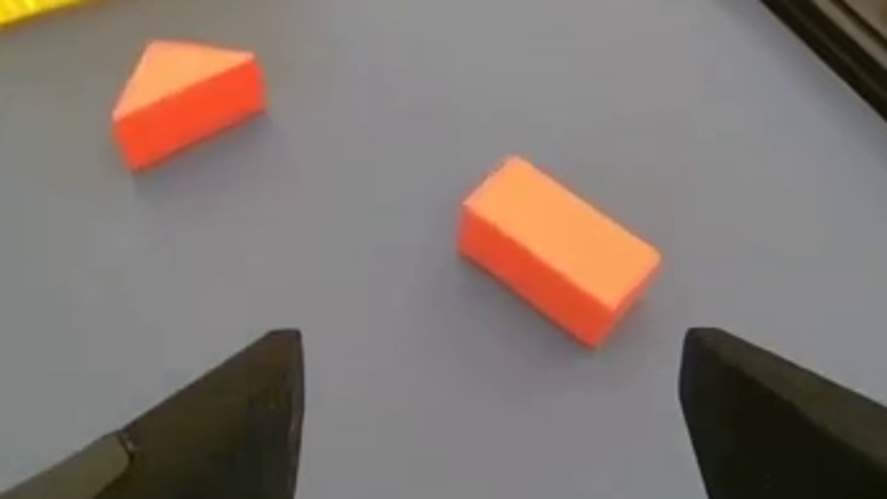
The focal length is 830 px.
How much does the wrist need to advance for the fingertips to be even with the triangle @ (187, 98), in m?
Estimated 0.199 metres.
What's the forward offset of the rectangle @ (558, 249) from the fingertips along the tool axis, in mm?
149 millimetres or so.
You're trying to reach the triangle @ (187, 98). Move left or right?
Should be left.
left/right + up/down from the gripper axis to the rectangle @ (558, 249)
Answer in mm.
Move the gripper 36 millimetres right and 46 millimetres down.
